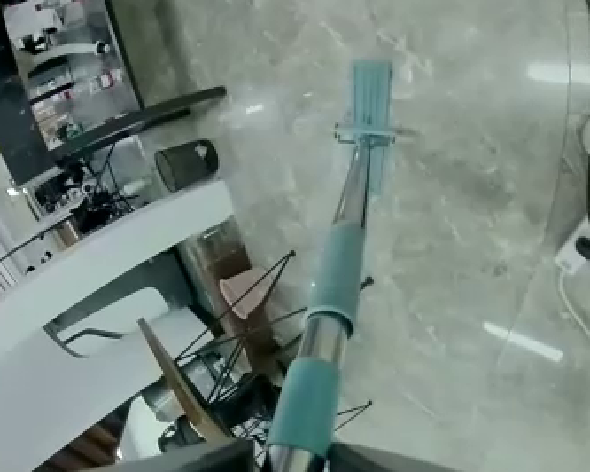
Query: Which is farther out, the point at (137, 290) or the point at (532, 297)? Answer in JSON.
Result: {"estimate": "point at (137, 290)"}
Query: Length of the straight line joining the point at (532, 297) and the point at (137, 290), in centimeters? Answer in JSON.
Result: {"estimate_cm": 199.3}
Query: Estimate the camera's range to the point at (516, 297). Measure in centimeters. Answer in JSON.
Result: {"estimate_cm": 55.6}
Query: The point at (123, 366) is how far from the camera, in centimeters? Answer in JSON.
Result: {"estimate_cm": 154.3}
